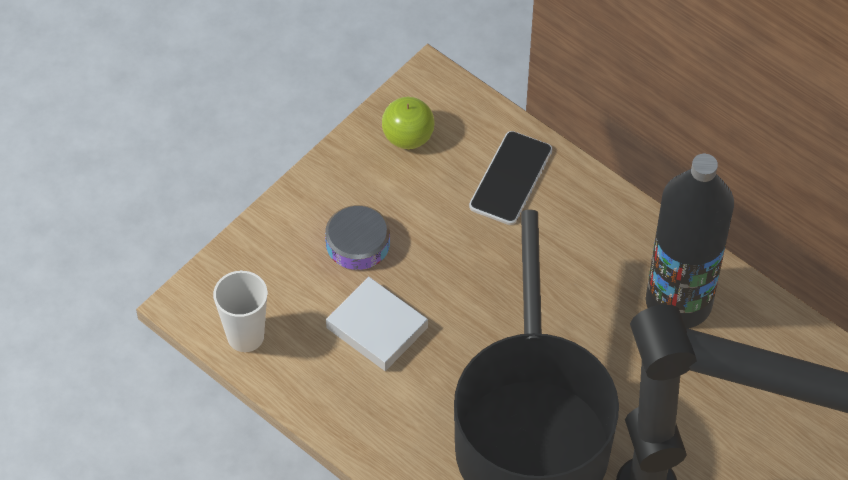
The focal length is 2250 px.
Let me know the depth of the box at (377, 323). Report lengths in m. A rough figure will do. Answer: 2.9 m
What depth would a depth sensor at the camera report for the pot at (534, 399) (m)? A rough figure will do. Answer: 2.9 m
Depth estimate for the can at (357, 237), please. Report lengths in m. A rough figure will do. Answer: 3.0 m
